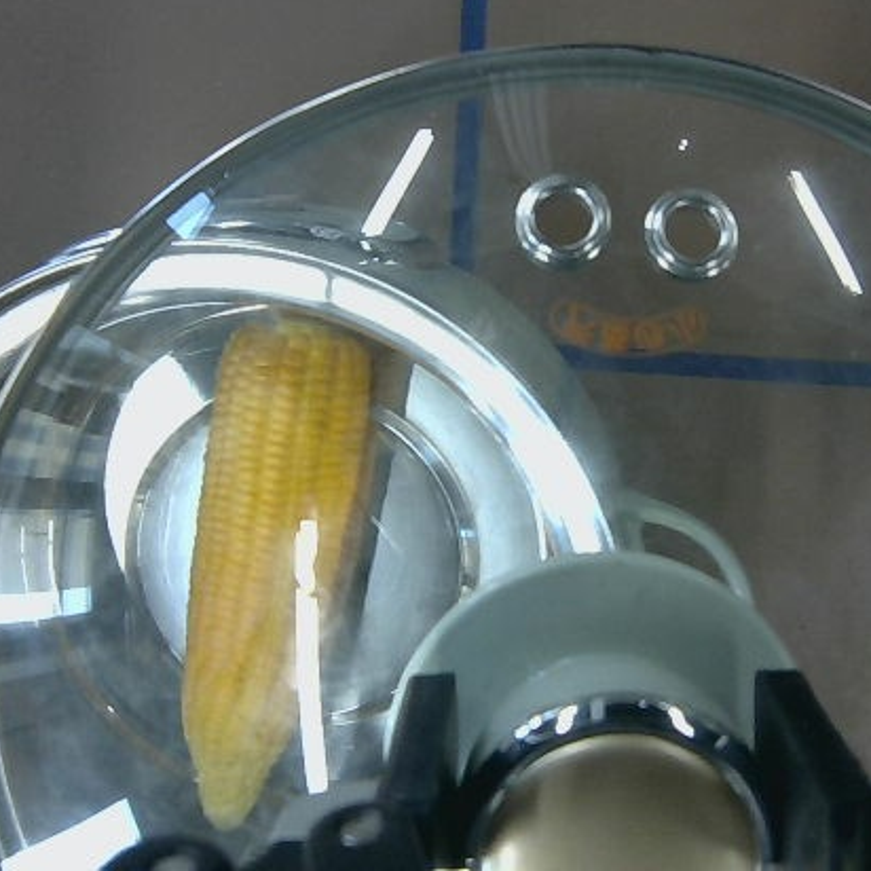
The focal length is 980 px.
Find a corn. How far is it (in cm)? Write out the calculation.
Location: (288, 438)
Edges: (193, 564), (338, 584)
Size in pixels = √((338 - 193)² + (584 - 564)²) = 146 px
Real size ≈ 3.7 cm
Distance from the camera = focal length · real size / size in pixels = 980 · 3.7 / 146 = 24.8 cm
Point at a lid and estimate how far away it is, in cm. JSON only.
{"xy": [745, 400], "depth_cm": 39.8}
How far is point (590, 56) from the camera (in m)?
0.18
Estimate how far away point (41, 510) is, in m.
0.19
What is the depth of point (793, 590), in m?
0.41
